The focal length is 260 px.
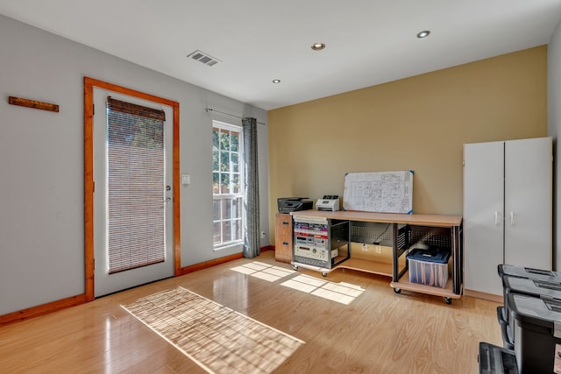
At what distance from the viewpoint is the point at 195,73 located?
3.24m

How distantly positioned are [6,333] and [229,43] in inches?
123

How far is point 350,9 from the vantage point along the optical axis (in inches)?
82.6

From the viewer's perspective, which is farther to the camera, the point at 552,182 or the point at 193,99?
the point at 193,99

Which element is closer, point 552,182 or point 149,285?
point 552,182

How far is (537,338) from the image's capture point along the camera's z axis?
35.4 inches

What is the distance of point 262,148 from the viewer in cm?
474

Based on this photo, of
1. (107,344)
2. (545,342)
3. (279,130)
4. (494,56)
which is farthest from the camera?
(279,130)

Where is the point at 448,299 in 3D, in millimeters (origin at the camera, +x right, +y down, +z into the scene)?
(1636, 1102, 2512)

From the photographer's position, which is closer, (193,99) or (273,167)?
(193,99)

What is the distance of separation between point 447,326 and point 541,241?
4.00 ft

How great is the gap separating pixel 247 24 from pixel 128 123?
1741mm

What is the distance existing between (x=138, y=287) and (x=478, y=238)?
3.73 meters

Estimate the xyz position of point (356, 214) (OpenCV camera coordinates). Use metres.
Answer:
(0.98, 0.35, 3.33)

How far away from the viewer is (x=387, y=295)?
273cm

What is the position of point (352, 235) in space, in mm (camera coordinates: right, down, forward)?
(1043, 695, 3715)

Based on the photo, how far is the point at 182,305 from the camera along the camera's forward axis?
2.55 m

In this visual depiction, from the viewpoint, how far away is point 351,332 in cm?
204

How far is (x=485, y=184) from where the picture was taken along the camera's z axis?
8.46ft

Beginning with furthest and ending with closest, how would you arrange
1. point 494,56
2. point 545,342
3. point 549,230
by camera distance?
point 494,56, point 549,230, point 545,342

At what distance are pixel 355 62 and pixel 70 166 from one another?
321cm

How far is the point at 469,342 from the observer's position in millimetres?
1884

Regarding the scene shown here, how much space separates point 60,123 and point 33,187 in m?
0.65
